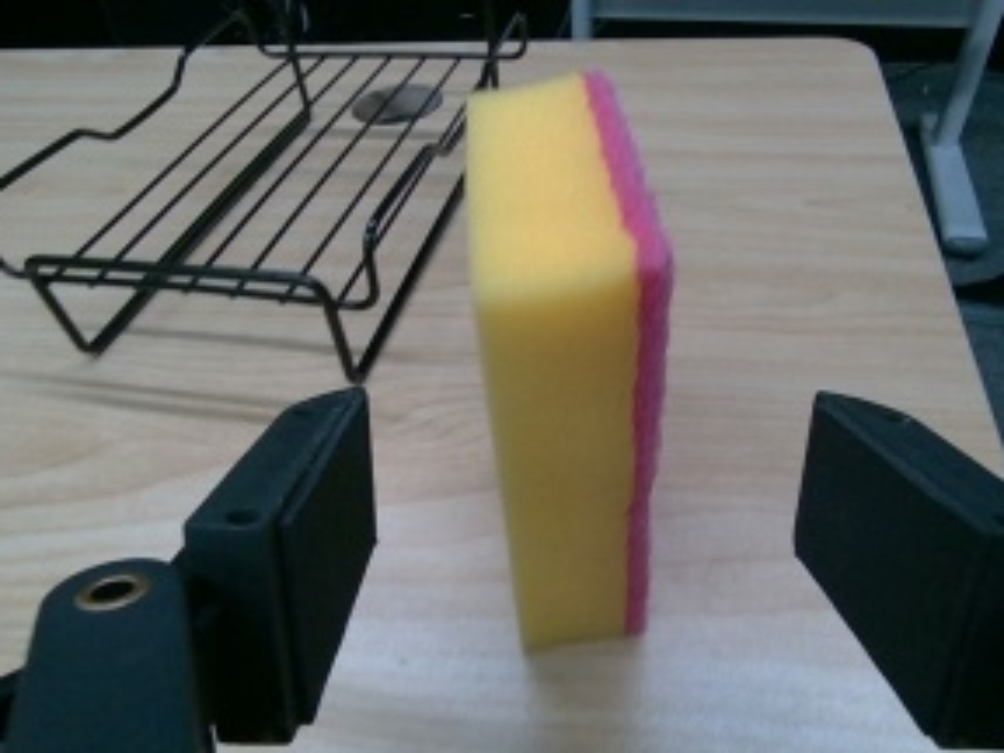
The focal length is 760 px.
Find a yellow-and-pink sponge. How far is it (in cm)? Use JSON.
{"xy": [566, 357], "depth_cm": 11.6}
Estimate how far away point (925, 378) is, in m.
0.236
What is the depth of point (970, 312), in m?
1.177
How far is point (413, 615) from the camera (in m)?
0.195
